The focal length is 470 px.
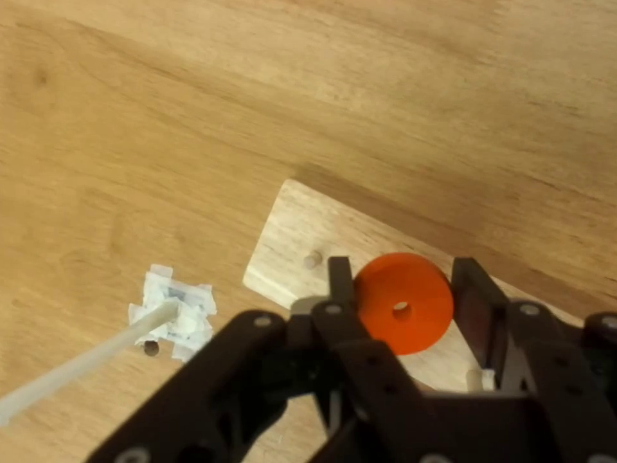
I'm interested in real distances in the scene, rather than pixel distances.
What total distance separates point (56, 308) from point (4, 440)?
0.093 metres

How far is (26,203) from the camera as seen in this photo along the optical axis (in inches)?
10.22

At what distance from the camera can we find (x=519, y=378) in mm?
101

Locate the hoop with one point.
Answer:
[403, 292]

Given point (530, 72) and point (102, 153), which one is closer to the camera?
point (530, 72)

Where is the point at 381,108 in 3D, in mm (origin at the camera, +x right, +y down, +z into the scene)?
(32, -53, 205)

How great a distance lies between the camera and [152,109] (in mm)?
234

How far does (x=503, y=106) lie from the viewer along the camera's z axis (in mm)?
192

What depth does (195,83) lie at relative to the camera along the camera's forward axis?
0.742 feet

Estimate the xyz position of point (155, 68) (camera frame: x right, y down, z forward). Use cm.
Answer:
(-7.4, -7.9, 23.1)

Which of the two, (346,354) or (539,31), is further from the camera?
(539,31)

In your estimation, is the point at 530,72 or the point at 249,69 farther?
the point at 249,69

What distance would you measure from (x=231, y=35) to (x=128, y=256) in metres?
0.122

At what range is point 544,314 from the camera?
12.3 cm

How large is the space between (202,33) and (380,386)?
19.3 centimetres

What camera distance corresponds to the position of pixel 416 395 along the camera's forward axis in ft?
0.283

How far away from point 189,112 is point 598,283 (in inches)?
7.69

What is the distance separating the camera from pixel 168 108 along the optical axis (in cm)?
23.1
